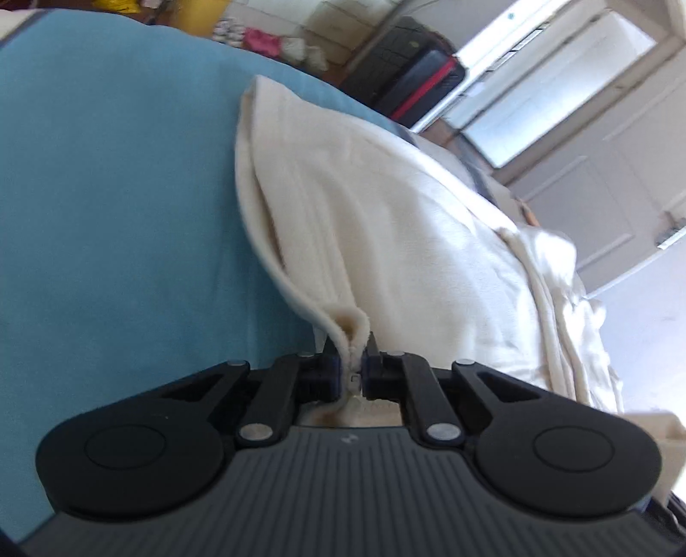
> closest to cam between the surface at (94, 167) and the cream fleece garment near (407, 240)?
The surface at (94, 167)
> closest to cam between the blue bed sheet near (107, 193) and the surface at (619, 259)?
The blue bed sheet near (107, 193)
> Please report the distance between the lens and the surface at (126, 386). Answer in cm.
9.6 cm
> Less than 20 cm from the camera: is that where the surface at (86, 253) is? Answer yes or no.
Yes
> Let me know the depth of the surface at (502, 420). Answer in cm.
6.1 cm
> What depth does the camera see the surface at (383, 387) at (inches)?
3.8 in
